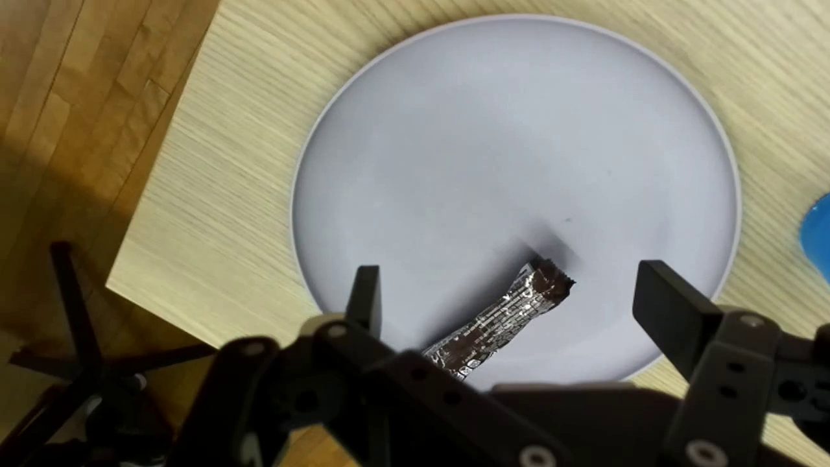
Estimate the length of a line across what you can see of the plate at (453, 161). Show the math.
Actual size ≈ 26.3 cm
Edges: (326, 109), (719, 291)
Apparent size = √((719 − 326)² + (291 − 109)²) = 433 px
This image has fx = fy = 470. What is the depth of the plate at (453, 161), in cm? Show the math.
Distance from the camera = focal length × actual size ÷ apparent size = 470 × 26.3 ÷ 433 = 28.5 cm
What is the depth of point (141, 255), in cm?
34.6
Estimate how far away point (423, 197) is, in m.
0.294
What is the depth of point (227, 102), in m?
0.285
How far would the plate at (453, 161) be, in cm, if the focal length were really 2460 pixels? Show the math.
Distance from the camera = focal length × actual size ÷ apparent size = 2460 × 26.3 ÷ 433 = 149.4 cm
